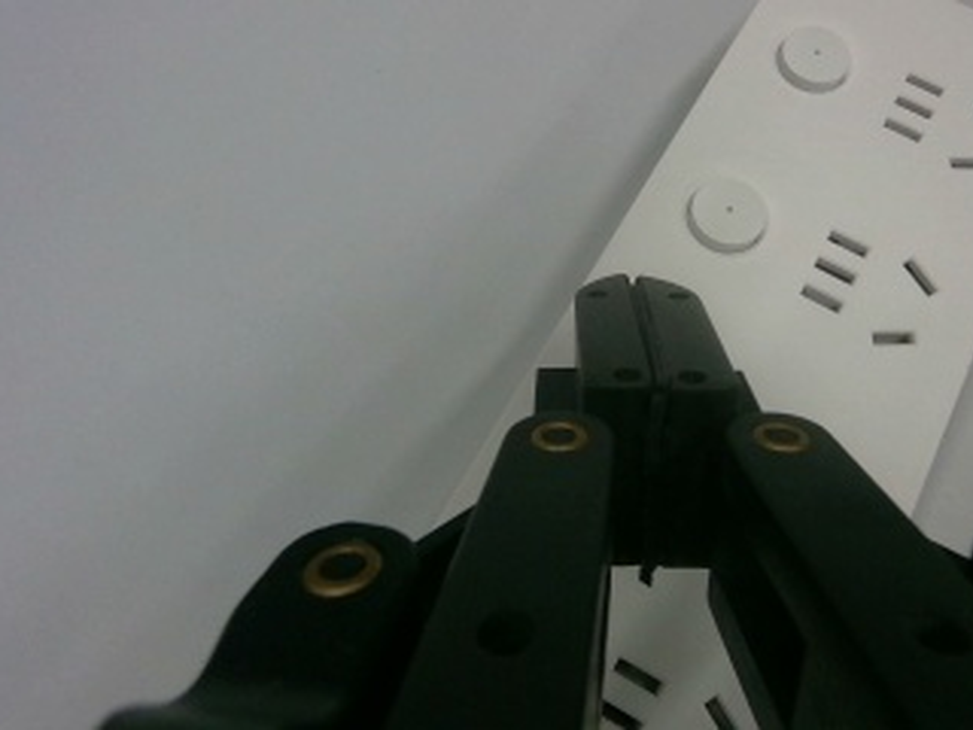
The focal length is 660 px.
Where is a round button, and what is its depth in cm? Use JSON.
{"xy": [728, 217], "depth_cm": 12.5}
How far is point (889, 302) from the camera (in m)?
0.122
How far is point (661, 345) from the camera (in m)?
0.089
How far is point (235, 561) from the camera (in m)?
0.133
